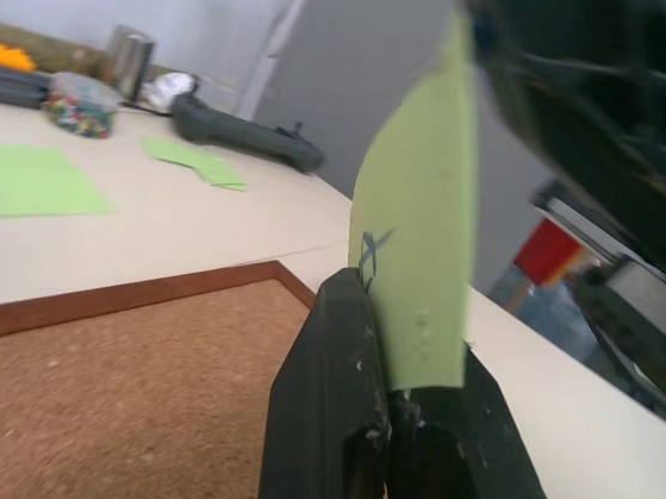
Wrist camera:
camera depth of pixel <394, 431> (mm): 62
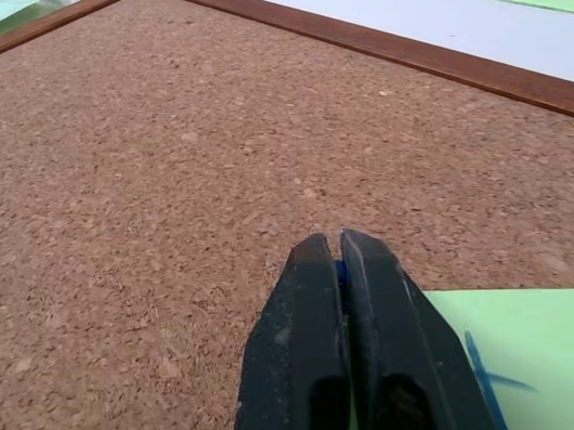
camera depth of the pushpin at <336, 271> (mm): 84
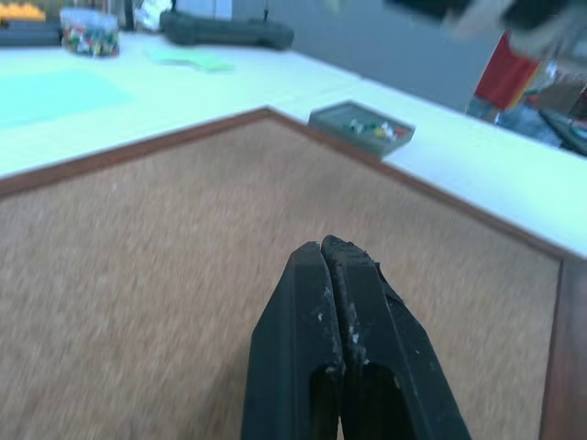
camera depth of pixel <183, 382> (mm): 130
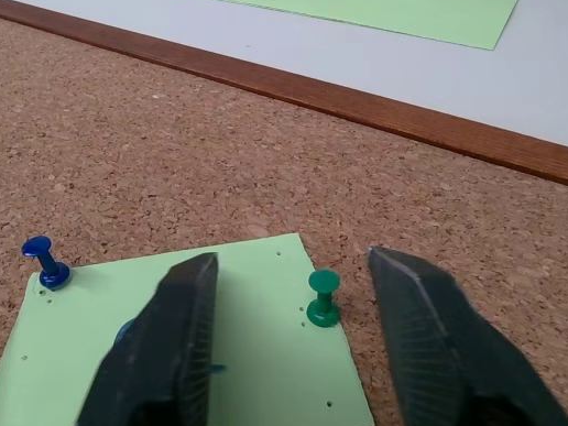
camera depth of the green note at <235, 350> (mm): 97
